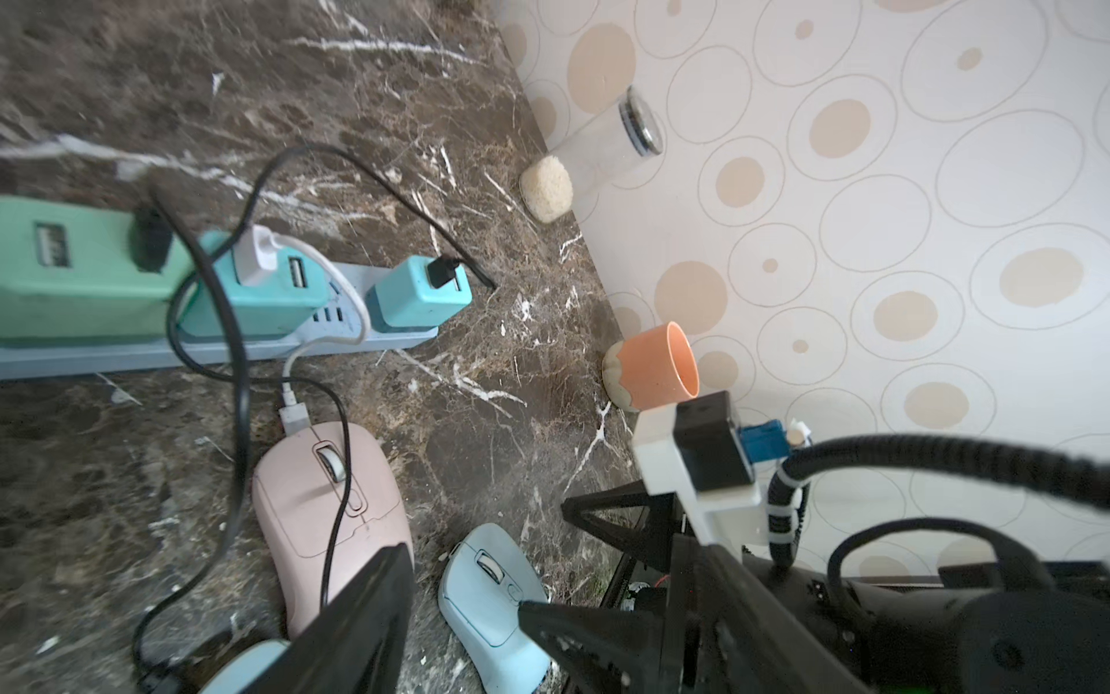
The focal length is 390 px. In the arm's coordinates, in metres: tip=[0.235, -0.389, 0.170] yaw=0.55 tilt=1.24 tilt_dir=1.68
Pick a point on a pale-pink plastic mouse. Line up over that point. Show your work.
Pale-pink plastic mouse: at (298, 473)
Going straight down, the gripper lands at: (308, 583)
Error right in the picture: about -0.015 m
Error up in the picture: about 0.040 m
Picture right, in the arm's axes = (cos(yaw), sin(yaw)) = (cos(0.55), sin(0.55)) = (0.853, 0.523)
Picture up, in the arm's axes = (-sin(yaw), cos(yaw)) = (-0.523, 0.853)
Move = error right * picture right + error up * picture up = -0.015 * (0.853, 0.523) + 0.040 * (-0.523, 0.853) = (-0.034, 0.026) m
Goal = tip + move = (0.235, -0.389) + (-0.034, 0.026) = (0.201, -0.363) m
Length of the move = sqrt((-0.034)^2 + 0.026^2) = 0.043 m
Lined up already (within 0.02 m)? 0.043 >= 0.02, so no
